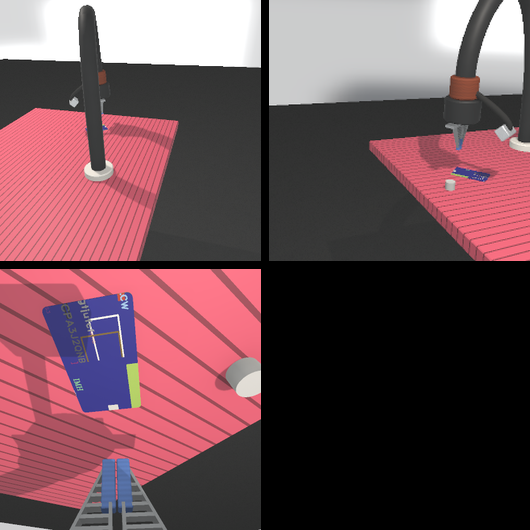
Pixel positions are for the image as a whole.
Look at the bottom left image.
**Question:** What left-right shift would put the TCP in line with the cap?
**Answer:** Should be 8.7 cm to the right.

**Question:** the card less than 6 cm from the end effector fingertips
**Answer:** No.

